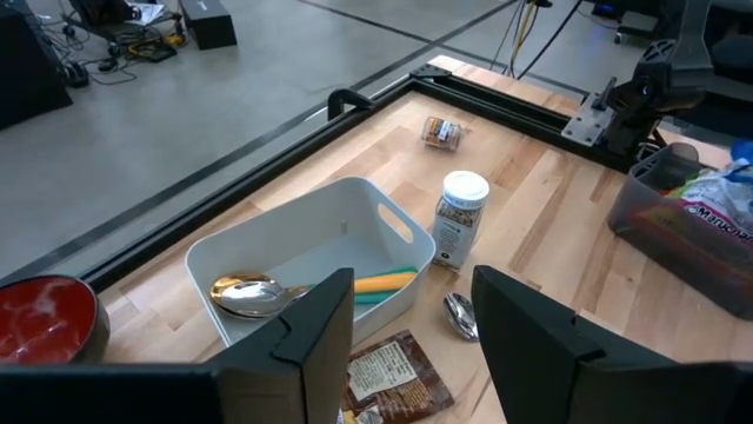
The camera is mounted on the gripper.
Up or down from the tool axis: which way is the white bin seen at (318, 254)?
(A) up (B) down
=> B
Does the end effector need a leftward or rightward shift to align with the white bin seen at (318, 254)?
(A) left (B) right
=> A
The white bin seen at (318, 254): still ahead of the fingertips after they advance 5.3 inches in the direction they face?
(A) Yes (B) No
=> A
